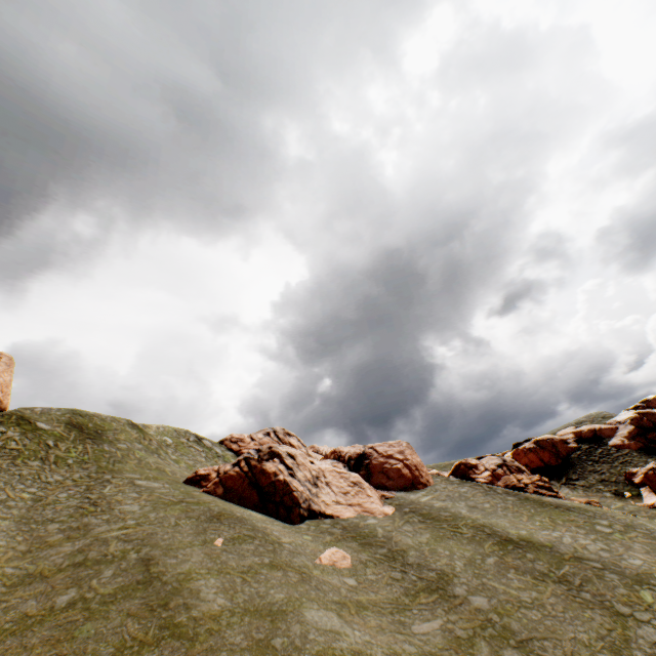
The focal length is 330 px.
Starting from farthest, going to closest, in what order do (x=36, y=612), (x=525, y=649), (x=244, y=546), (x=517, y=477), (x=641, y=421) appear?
(x=641, y=421), (x=517, y=477), (x=244, y=546), (x=525, y=649), (x=36, y=612)

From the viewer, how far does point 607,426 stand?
47.9m

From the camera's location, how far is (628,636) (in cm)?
1431

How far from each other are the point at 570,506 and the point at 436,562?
16472mm

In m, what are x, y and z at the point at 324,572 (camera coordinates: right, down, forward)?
(-0.20, 13.56, 18.19)

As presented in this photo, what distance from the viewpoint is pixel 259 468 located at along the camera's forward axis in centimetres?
2981

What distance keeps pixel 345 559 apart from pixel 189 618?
10.4 metres

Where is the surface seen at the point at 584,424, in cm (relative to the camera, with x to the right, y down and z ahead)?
(4061, 1532, 5188)

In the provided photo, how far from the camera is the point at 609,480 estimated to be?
133 feet

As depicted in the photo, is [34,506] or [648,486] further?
[648,486]

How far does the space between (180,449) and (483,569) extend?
37.6 m

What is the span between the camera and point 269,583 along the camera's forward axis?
15602 mm

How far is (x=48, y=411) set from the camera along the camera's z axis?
123 feet

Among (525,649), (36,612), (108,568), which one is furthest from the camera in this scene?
(108,568)

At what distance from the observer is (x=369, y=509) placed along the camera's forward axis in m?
28.0

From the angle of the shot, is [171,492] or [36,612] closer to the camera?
[36,612]

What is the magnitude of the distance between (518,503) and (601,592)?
1234 centimetres

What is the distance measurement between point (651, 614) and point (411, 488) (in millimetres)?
19799

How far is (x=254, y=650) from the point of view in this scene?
11.7 metres

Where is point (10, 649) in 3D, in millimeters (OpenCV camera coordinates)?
(-10813, 10953, 11180)

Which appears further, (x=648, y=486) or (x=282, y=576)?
(x=648, y=486)

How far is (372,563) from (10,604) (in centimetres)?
1723

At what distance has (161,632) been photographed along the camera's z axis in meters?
12.0
